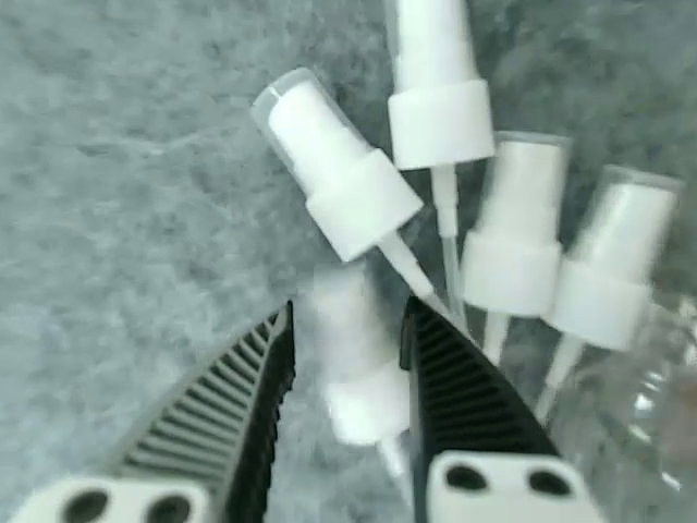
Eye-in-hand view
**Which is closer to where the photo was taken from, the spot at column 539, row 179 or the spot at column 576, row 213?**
The spot at column 539, row 179, by the look of it.

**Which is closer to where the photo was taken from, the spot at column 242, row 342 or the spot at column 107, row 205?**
The spot at column 242, row 342, by the look of it.

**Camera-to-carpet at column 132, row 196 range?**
Roughly 14.0 centimeters from the viewpoint.

